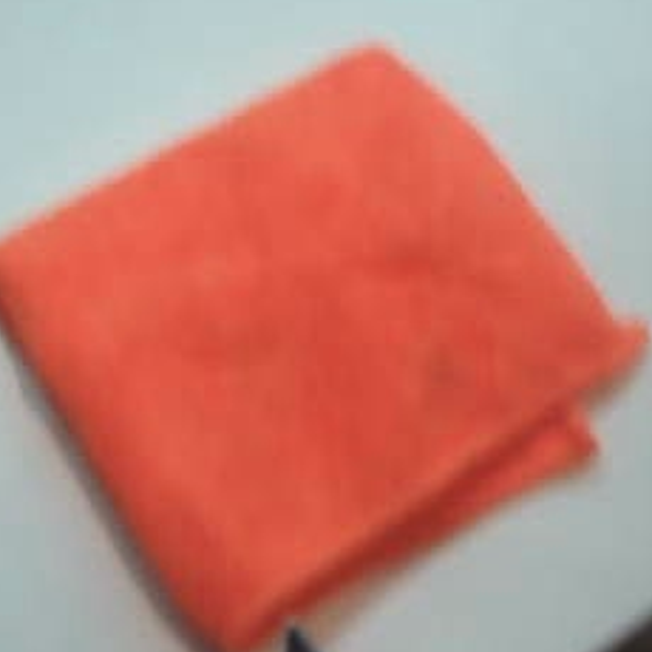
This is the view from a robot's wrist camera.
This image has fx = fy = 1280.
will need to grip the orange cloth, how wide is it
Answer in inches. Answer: 6.2
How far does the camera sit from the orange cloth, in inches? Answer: 14.7
